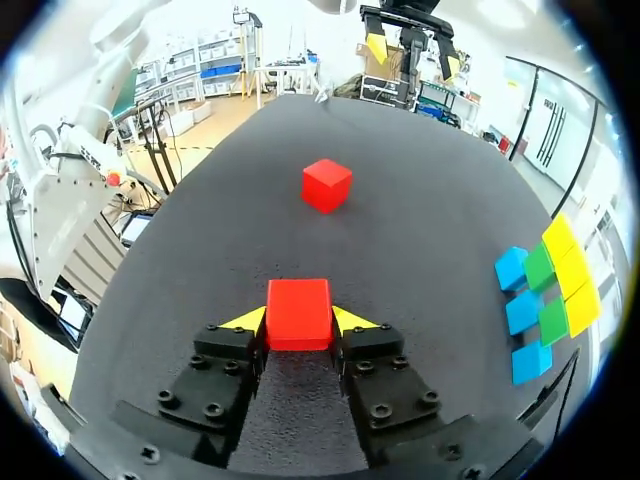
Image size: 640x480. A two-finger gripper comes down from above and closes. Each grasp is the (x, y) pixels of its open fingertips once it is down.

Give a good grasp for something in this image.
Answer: [[297, 217], [352, 176]]

